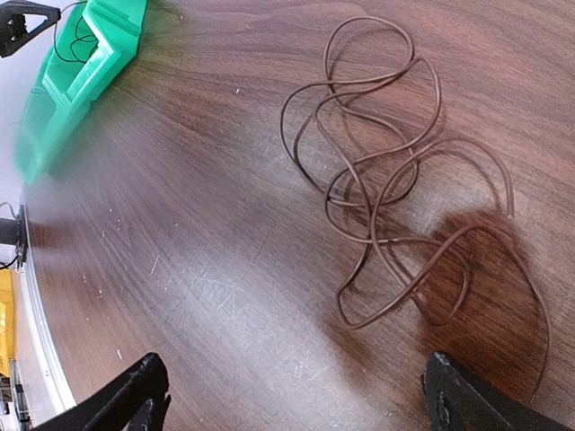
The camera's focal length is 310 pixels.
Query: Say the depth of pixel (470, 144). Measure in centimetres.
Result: about 9.9 cm
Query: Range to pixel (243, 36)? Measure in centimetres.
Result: about 17.7 cm
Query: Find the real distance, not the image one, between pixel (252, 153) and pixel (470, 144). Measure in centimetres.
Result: about 10.4 cm
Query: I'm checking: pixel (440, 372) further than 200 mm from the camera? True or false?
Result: false
